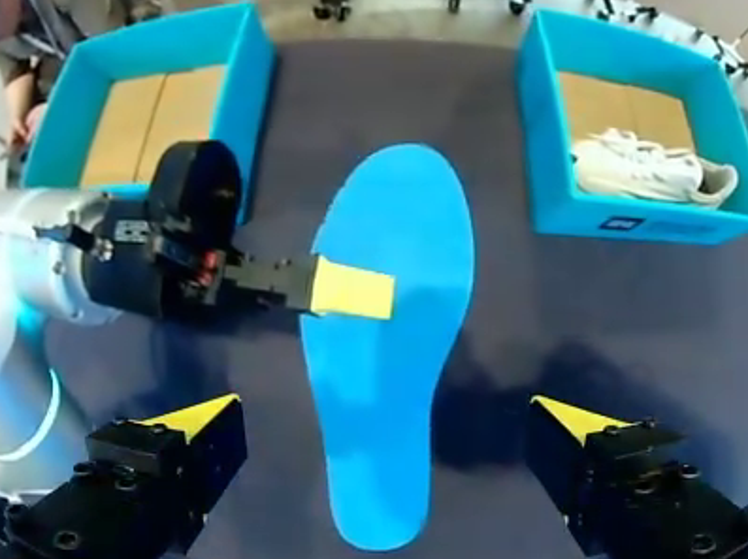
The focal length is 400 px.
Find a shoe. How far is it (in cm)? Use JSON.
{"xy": [613, 162], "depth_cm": 46.7}
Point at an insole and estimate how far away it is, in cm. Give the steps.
Position in the image: (394, 221)
Endpoints: (301, 333), (447, 355)
Size in the image = √((447 - 301)² + (355 - 333)²) = 148 px
Real size ≈ 7.5 cm
Depth = focal length × real size / size in the image = 400 × 7.5 / 148 = 20.3 cm
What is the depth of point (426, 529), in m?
0.444
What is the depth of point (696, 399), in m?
0.464
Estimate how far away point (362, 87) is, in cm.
58.1
